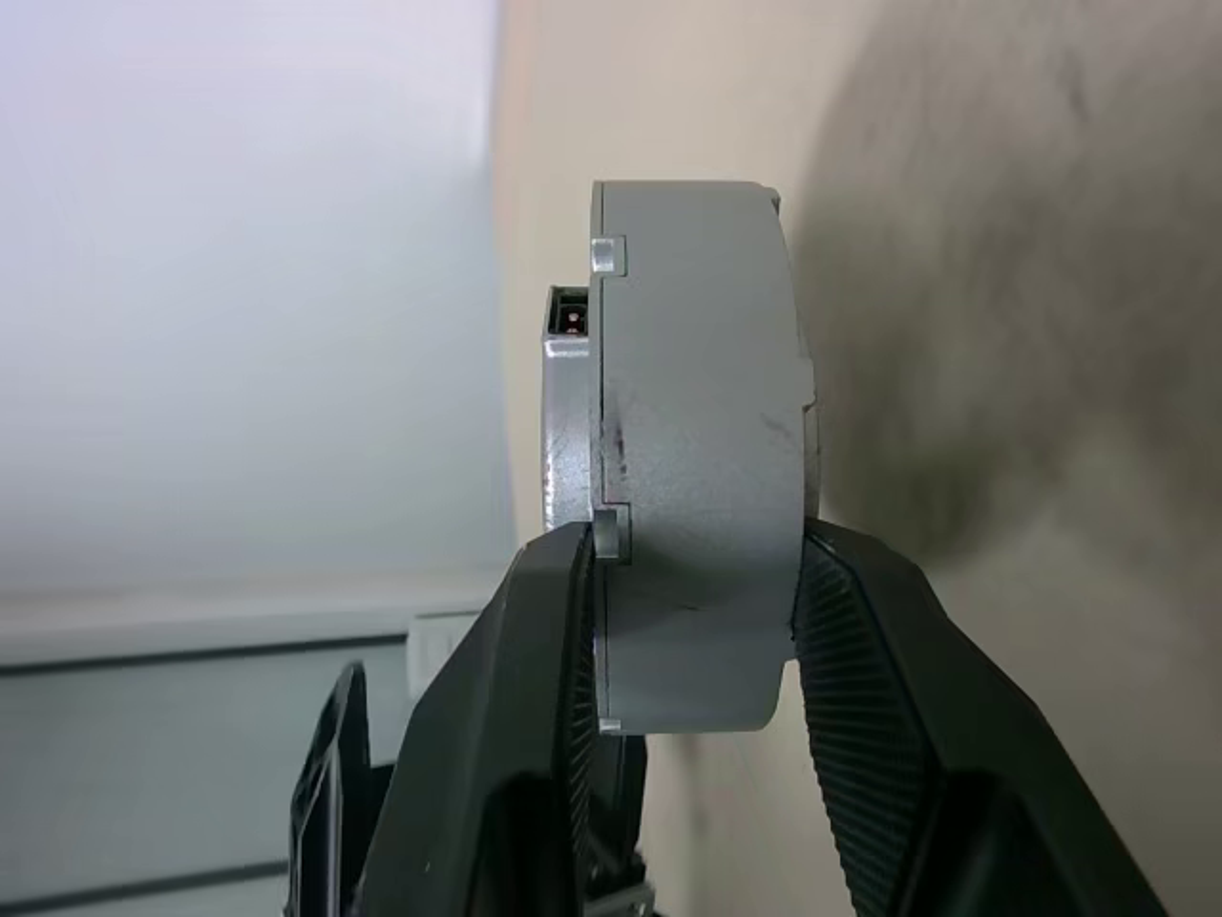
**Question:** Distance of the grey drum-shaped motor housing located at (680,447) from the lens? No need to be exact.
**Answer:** 3 inches

